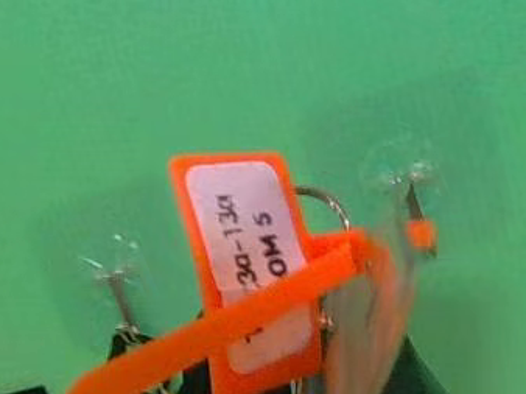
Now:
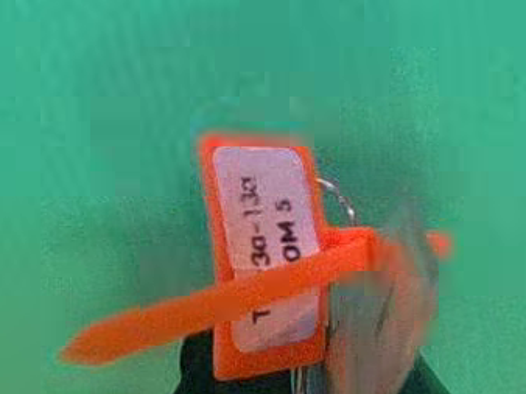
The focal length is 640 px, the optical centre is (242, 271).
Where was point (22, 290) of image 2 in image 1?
hidden
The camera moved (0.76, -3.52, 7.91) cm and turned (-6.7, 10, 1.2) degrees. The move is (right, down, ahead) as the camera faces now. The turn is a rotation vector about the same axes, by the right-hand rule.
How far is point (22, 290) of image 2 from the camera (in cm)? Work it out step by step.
In image 1: hidden, so can't triangulate
Estimated depth ≈ 12.9 cm
